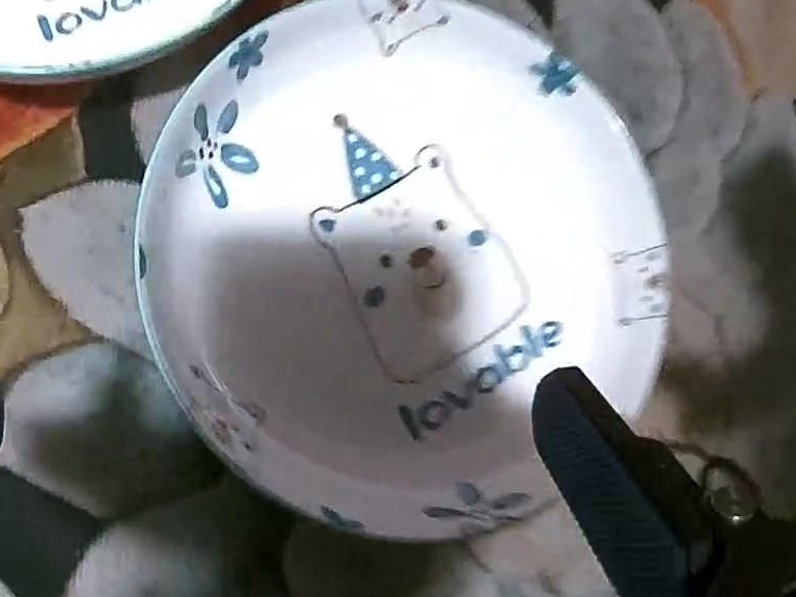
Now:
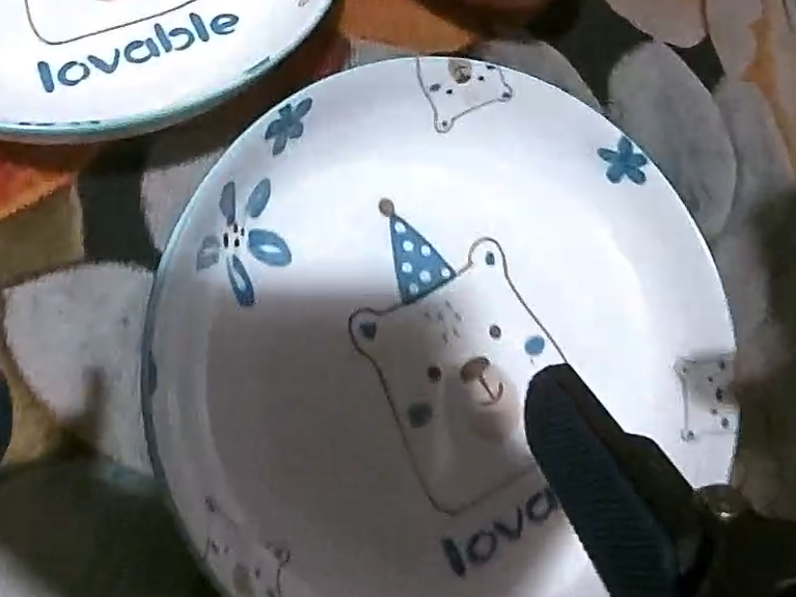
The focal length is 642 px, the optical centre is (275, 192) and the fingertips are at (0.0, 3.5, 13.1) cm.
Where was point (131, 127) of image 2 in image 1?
[118, 65]
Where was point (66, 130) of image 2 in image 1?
[64, 71]
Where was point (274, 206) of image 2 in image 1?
[241, 123]
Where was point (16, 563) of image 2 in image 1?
[38, 440]
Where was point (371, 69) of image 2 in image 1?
[319, 4]
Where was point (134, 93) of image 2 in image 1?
[120, 37]
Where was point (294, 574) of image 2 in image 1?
[267, 432]
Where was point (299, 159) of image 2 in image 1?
[261, 83]
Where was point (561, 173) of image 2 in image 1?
[499, 87]
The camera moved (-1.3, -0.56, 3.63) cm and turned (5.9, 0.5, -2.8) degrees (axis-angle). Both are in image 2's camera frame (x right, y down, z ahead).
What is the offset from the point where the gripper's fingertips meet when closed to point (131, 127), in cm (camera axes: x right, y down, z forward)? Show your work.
Match in image 1: (118, 65)
Lens distortion: too large to triangulate
Estimated depth ≈ 17.1 cm
Right of the camera = (x - centre x) · depth / focal length = (131 - 275) · 17.1 / 642 = -3.8 cm
Down from the camera = (y - centre y) · depth / focal length = (127 - 192) · 17.1 / 642 = -1.7 cm
From the fingertips = (right, down, depth) - fingertips = (-3.8, -1.7, 17.1) - (0.0, 3.5, 13.1) = (-3.8, -5.2, 4.0) cm
Would closing now pinch that exact spot? no
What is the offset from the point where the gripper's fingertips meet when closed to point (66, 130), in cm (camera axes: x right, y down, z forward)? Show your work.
Match in image 1: (64, 71)
Lens distortion: small
Corrected for the turn = (64, 71) rotated by (-5.9, -0.5, 2.8) degrees = (65, 128)
Disparity in y = 128 - 130 = -2 px, too small to triangulate
Estimated depth ≈ 16.3 cm
Right of the camera ≈ -5.5 cm
Down from the camera ≈ -1.6 cm
From the fingertips = (right, down, depth) - fingertips = (-5.5, -1.6, 16.3) - (0.0, 3.5, 13.1) = (-5.5, -5.1, 3.2) cm
Would closing now pinch that exact spot? no
